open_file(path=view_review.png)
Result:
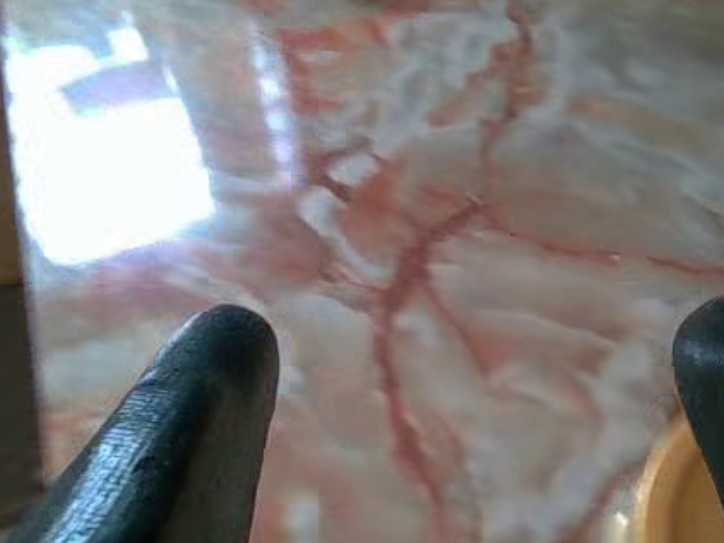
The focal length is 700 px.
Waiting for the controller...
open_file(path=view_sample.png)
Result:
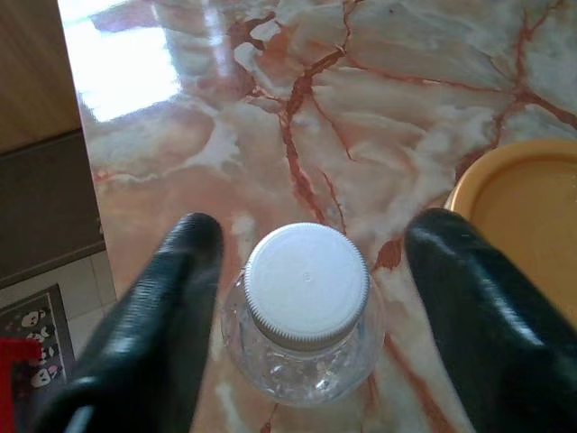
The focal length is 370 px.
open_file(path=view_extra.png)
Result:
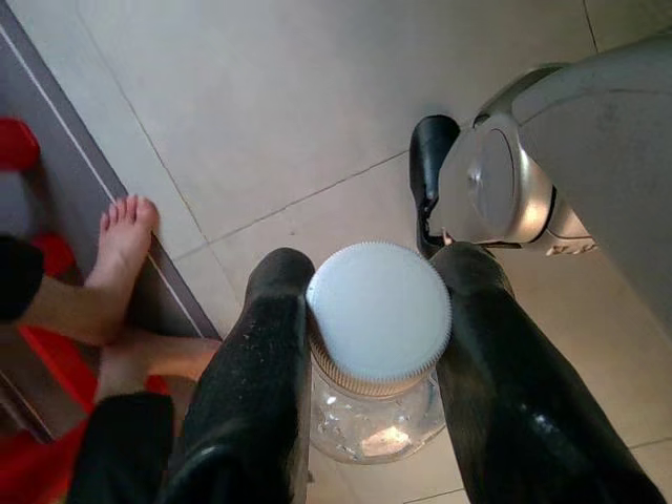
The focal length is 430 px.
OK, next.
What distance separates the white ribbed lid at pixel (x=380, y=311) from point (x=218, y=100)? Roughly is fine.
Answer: 61 centimeters
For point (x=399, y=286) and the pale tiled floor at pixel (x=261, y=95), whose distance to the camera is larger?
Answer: the pale tiled floor at pixel (x=261, y=95)
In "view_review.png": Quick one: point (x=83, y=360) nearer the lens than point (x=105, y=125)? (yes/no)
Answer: yes
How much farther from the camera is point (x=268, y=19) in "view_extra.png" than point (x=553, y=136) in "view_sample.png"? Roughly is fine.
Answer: 29 centimeters
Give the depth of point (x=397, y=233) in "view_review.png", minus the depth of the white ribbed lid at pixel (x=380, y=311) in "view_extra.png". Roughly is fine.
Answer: 27 centimeters
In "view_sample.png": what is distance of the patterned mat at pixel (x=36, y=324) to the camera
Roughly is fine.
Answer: 95 centimeters
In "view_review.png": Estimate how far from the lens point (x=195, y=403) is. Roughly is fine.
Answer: 8 centimeters
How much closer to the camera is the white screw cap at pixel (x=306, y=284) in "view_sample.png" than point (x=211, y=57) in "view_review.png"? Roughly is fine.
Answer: 38 centimeters
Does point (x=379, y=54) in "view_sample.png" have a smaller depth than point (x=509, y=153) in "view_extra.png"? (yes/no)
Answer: no
